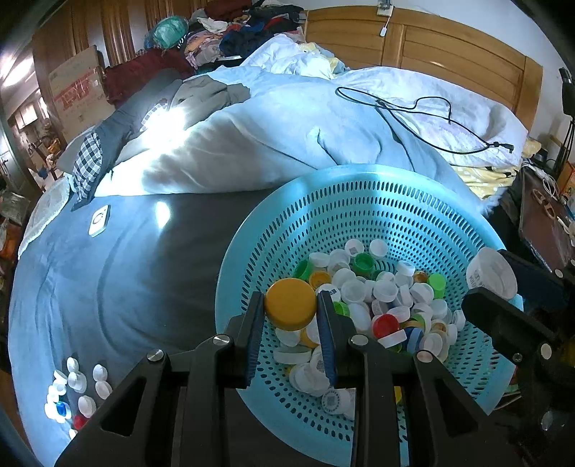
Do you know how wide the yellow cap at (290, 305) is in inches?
1.0
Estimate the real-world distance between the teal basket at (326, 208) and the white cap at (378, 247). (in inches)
3.9
